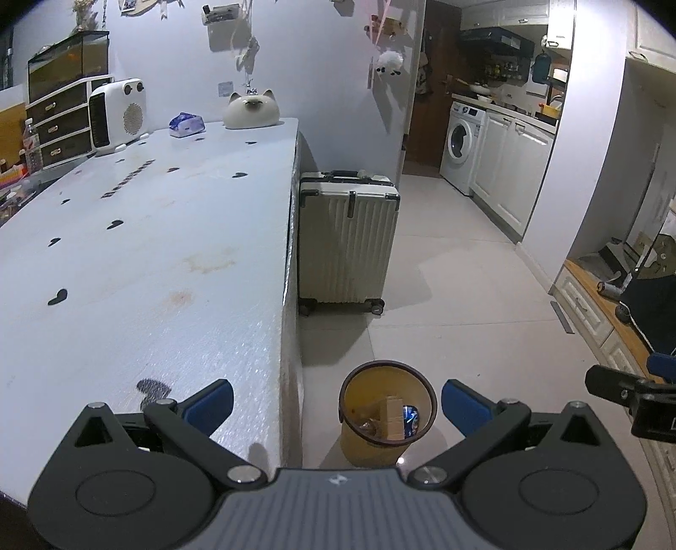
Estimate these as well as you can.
long table in frame = 1
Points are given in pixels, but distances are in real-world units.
direct distance the spot at column 205, row 371–the spot at column 124, row 214 = 33.9 centimeters
the suitcase near column 349, row 241 distance from viewpoint = 110.5 centimeters
crumpled blue-white packet pixel = column 187, row 125
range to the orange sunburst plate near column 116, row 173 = Orange sunburst plate not found
